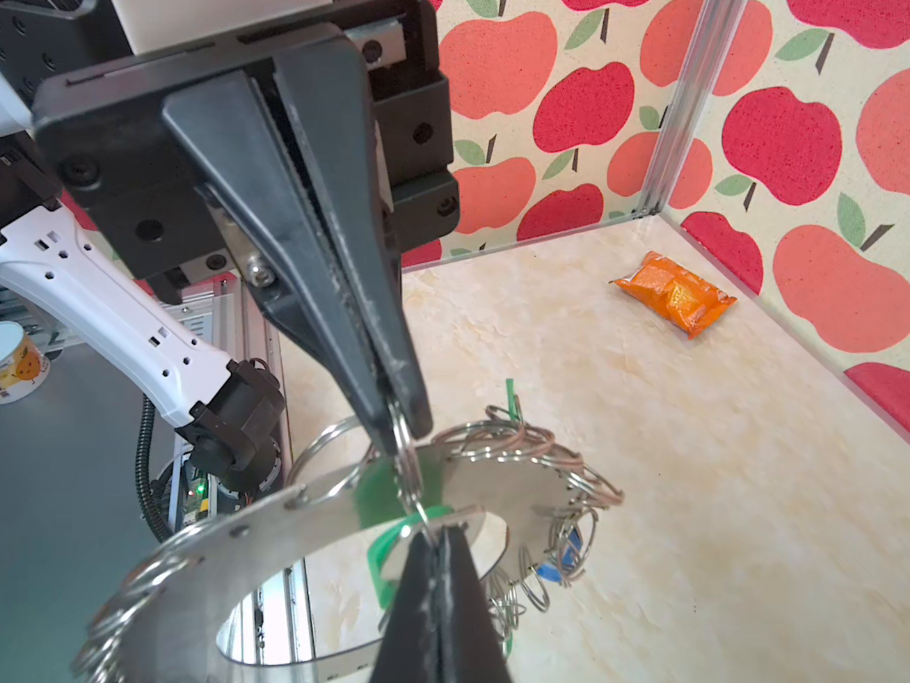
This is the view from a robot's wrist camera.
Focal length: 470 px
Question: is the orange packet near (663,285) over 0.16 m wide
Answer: nope

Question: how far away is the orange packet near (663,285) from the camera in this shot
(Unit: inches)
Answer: 26.7 in.

